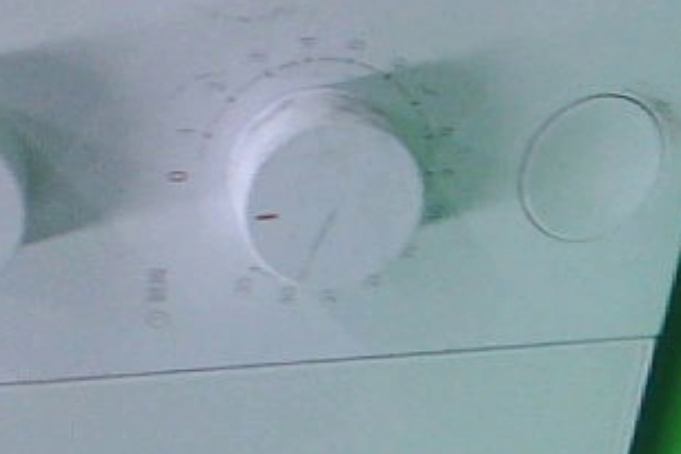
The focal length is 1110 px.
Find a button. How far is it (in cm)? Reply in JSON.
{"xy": [593, 168], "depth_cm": 24.4}
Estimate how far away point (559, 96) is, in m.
0.23
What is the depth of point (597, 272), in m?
0.26
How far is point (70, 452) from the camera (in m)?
0.24
